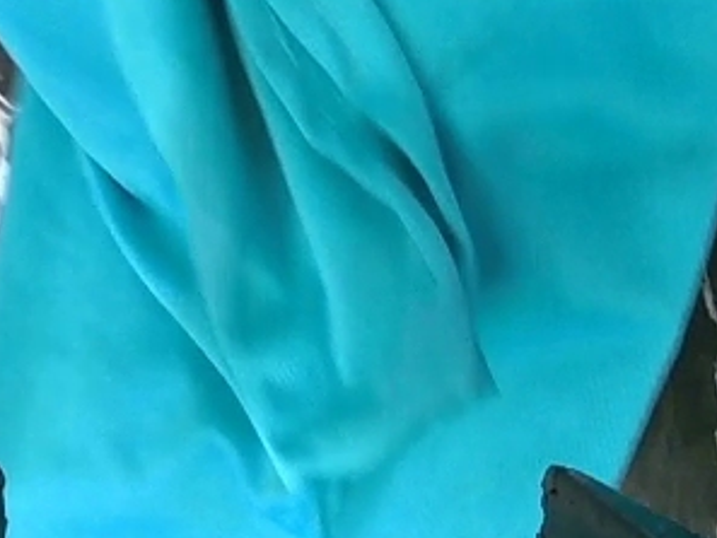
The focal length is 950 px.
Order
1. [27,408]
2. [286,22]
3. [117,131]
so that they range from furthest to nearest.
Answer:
[27,408] → [117,131] → [286,22]

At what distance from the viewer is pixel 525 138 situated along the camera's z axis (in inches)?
9.04

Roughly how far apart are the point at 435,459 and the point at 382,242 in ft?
0.209

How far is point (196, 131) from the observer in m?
0.228

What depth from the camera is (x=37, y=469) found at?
0.264 m

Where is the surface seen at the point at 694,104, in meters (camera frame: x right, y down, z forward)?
(0.075, -0.036, 0.225)

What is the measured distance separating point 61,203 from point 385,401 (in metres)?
0.106

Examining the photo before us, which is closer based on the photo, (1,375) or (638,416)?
(638,416)

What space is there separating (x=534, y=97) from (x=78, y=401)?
0.479 feet

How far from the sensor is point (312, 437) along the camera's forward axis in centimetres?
22.8

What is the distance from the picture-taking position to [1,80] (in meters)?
0.287

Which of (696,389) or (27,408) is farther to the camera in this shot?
(27,408)

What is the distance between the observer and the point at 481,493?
246 millimetres

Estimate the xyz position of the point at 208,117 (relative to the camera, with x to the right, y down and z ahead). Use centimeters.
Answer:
(-3.6, -3.6, 22.8)

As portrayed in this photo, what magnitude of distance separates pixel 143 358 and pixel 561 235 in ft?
0.382

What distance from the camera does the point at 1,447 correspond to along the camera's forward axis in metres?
0.269

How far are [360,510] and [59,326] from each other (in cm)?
9.8

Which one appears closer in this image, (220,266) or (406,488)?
(220,266)

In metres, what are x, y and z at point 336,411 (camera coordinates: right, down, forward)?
(-0.005, 0.034, 0.226)

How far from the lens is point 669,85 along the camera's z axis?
0.736 ft

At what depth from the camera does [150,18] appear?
0.226 metres

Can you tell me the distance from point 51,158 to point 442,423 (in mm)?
128

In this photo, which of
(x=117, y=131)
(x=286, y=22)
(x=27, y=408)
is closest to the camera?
(x=286, y=22)
